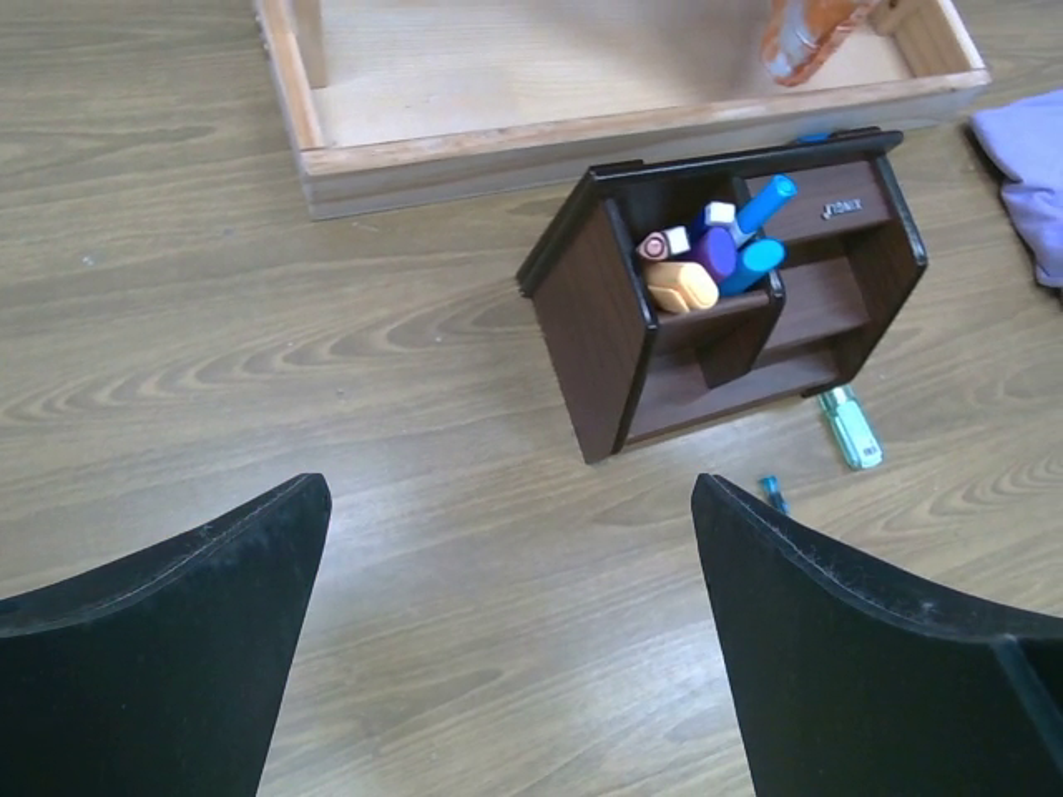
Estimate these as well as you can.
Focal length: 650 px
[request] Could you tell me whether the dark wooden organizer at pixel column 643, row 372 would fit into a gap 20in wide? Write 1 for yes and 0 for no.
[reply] 1
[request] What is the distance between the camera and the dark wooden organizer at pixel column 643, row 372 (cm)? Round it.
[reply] About 33cm
